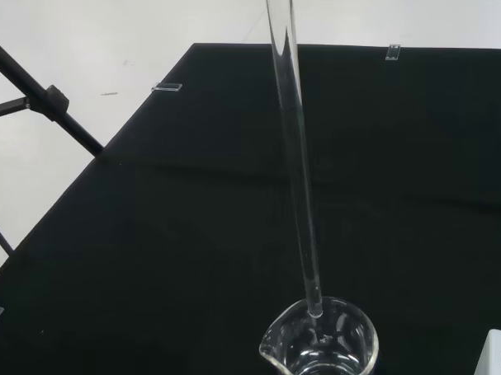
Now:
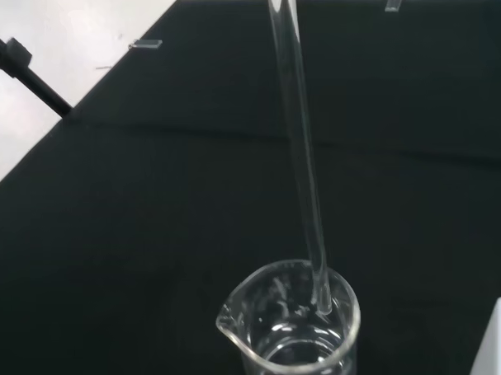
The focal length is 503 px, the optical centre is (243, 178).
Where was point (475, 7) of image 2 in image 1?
[466, 58]
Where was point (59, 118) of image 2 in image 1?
[92, 157]
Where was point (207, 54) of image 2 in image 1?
[224, 98]
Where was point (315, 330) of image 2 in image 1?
[338, 355]
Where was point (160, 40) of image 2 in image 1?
[180, 84]
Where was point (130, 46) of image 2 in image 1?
[153, 89]
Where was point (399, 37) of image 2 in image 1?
[399, 86]
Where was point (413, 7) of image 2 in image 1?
[411, 57]
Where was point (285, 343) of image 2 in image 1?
[312, 366]
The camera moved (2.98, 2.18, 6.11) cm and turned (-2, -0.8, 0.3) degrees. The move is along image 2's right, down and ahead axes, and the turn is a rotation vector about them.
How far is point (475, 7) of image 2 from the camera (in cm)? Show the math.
In image 1: (466, 58)
Lens distortion: small
Corrected for the turn = (466, 58) rotated by (2, 0.8, -0.3) degrees = (476, 37)
Parallax in y = 37 − 7 = 30 px
Pixels from centre = 37 − 178 = -141 px
Depth = (focal length × move down − pixels from centre × move ahead) ÷ parallax = (503 × 2.18 − (-141) × 6.11) ÷ 30 = (1096.54 − (-861.51)) ÷ 30 = 1958.05 ÷ 30 = 65.3 cm
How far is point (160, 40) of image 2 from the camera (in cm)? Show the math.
In image 1: (180, 84)
Lens distortion: small
Corrected for the turn = (180, 84) rotated by (2, 0.8, -0.3) degrees = (186, 66)
Parallax in x = 186 − 160 = 26 px
Pixels from centre = 186 − 243 = -57 px
Depth = (focal length × move right − pixels from centre × move ahead) ÷ parallax = (503 × 2.98 − (-57) × 6.11) ÷ 26 = (1498.94 − (-348.27)) ÷ 26 = 1847.21 ÷ 26 = 71.0 cm
